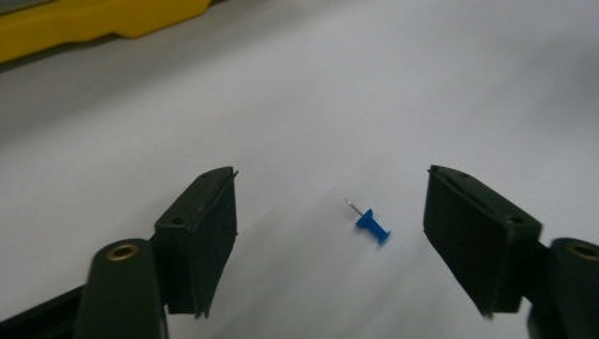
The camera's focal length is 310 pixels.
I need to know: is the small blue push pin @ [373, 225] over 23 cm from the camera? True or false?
False

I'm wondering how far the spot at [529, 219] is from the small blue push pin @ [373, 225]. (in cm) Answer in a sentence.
Going straight from the small blue push pin @ [373, 225] to the spot at [529, 219] covers 6.2 cm.

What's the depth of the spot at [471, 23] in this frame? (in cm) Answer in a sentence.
The spot at [471, 23] lies at roughly 21.6 cm from the camera.

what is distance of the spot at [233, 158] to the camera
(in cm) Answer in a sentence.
Seen from the camera, the spot at [233, 158] lies at a depth of 14.0 cm.

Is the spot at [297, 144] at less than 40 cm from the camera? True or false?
True

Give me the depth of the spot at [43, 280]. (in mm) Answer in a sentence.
From the lens, the spot at [43, 280] is about 106 mm away.

